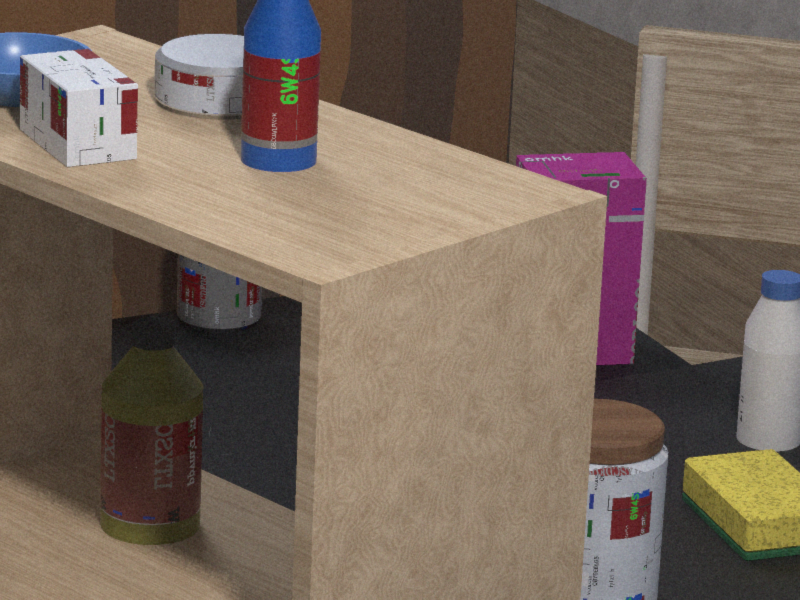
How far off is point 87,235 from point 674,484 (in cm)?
46.1

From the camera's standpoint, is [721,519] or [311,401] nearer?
[311,401]

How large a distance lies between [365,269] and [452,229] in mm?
92

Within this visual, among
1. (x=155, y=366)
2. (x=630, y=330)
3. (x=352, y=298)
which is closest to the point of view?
(x=352, y=298)

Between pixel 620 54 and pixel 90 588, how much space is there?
4.68 m

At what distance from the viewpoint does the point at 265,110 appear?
2.12 meters

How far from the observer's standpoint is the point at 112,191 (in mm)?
2088

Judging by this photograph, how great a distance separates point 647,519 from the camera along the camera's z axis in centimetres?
225.8

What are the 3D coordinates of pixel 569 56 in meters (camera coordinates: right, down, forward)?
(0.336, -0.482, 6.820)

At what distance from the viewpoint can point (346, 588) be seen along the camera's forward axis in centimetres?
204.1

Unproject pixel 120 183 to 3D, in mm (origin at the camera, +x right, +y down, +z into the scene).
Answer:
(-171, -71, 2103)

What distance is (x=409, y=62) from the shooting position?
2.91 metres

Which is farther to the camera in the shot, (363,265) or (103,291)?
(103,291)

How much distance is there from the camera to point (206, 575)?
2290 millimetres

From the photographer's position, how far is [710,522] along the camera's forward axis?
242.8 centimetres

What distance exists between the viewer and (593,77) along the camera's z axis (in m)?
6.69

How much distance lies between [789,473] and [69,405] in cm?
51.8
